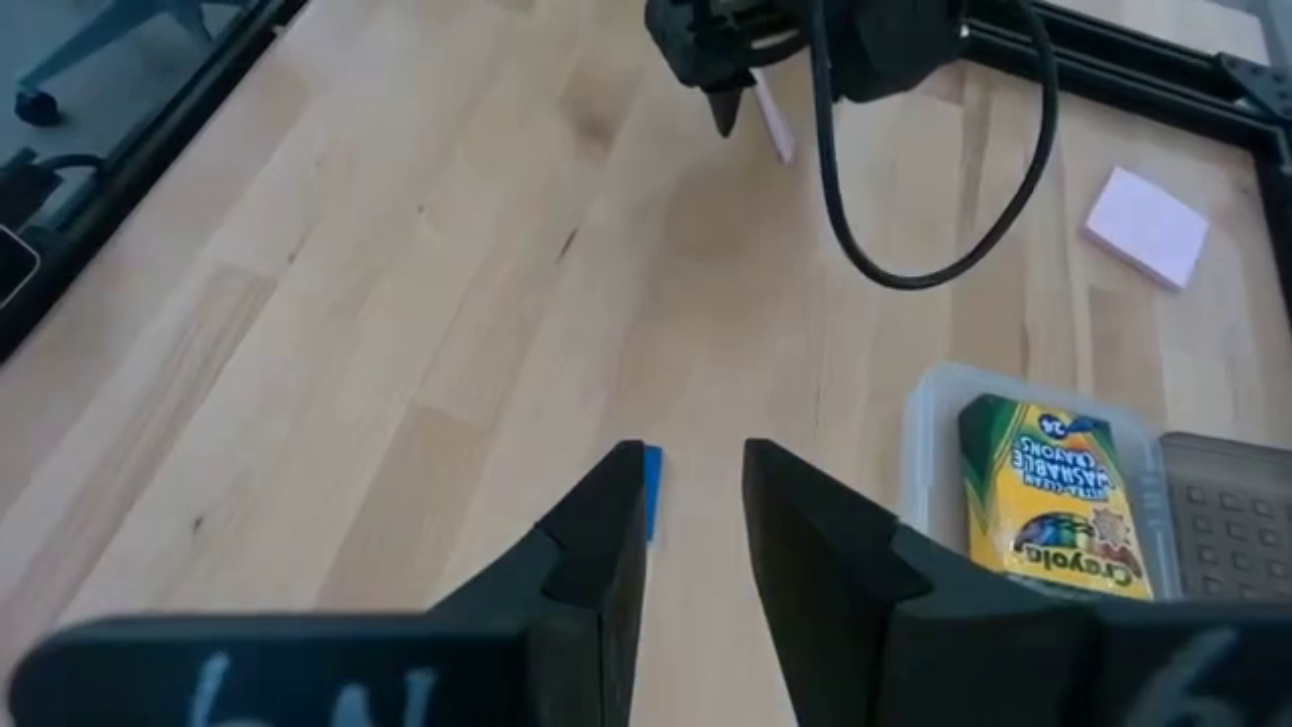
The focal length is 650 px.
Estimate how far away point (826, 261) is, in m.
0.415
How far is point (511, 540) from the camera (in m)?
0.313
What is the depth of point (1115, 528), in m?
0.315
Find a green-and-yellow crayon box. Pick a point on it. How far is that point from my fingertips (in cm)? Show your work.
Where the fingertips would meet: pixel (707, 471), depth ≈ 10.9 cm
Green-and-yellow crayon box: pixel (1052, 524), depth ≈ 31.2 cm
Ahead = object depth - fingertip depth = 31.2 - 10.9 = 20.3 cm
Right of the fingertips ≈ 18.7 cm
Down from the fingertips ≈ 6.1 cm
Total distance = √(ahead² + right² + down²) = √(20.3² + 18.7² + 6.1²) = 28.3 cm
